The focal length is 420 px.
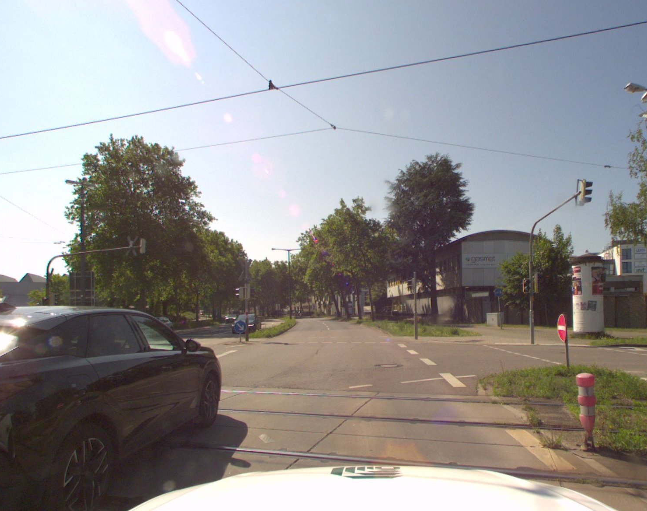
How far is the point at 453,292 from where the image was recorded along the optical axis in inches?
1889

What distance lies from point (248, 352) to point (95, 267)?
3184 centimetres

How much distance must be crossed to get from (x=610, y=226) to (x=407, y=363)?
20429 millimetres

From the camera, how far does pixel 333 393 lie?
7.67 m

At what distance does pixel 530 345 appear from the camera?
53.6 feet

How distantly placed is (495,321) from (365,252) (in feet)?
47.8

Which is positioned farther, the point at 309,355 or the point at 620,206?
the point at 620,206

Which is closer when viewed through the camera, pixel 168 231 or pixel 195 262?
pixel 168 231

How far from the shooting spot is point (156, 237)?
38.8 metres

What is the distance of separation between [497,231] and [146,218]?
3418 centimetres

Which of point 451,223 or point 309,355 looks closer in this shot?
point 309,355

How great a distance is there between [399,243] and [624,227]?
74.5 ft

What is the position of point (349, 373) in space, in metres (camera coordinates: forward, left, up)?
(9.73, -0.63, -2.74)

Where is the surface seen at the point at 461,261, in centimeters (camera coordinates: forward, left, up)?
(4416, -1476, -65)

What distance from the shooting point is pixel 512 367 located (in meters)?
8.89

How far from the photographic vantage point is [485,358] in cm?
1195

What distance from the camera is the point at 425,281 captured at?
42456mm

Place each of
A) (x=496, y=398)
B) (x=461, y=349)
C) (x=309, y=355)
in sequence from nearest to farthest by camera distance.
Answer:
(x=496, y=398) < (x=309, y=355) < (x=461, y=349)

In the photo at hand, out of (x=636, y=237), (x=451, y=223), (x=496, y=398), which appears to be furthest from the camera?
(x=451, y=223)

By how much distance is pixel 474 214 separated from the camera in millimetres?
43218

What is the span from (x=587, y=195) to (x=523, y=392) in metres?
10.3

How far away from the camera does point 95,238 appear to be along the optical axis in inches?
1520

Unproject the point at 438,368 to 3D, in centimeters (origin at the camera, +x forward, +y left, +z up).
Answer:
(1006, -286, -275)
